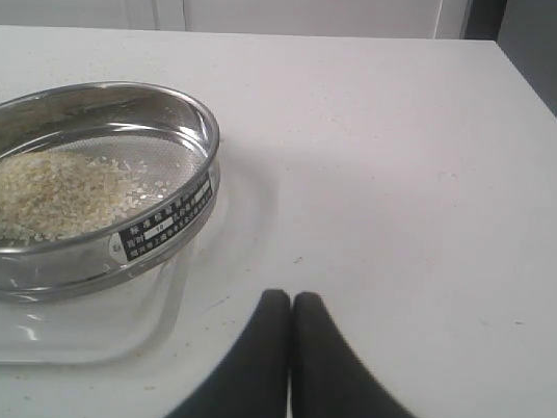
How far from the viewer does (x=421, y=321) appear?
1.029 ft

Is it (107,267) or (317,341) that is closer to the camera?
(317,341)

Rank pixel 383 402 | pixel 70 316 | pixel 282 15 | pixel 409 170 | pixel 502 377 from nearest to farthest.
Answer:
pixel 383 402, pixel 502 377, pixel 70 316, pixel 409 170, pixel 282 15

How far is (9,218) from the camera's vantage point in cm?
37.5

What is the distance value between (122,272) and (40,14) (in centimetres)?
65.1

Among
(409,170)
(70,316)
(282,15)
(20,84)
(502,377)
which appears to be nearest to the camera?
(502,377)

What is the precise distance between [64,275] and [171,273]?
67 mm

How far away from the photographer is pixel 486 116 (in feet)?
1.675

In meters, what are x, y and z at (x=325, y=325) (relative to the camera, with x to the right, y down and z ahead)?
(0.009, 0.022, 0.099)

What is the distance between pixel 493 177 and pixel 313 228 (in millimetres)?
168

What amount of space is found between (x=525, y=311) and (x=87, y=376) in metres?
0.261

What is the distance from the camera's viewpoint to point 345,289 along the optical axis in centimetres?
33.5

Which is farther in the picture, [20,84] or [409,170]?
[20,84]

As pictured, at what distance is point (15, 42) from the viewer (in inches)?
26.17

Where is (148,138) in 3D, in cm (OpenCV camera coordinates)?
(-11.4, -6.2, 45.2)

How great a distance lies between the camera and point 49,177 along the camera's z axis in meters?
0.413

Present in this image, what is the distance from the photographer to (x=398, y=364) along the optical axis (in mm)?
291

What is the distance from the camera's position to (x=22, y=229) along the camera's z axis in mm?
368

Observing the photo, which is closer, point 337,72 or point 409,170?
point 409,170

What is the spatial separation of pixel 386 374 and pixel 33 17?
782mm

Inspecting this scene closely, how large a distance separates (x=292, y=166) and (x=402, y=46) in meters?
0.312

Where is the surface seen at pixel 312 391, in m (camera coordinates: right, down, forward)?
(0.005, 0.027, 0.078)

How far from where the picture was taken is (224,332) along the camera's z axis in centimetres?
31.0
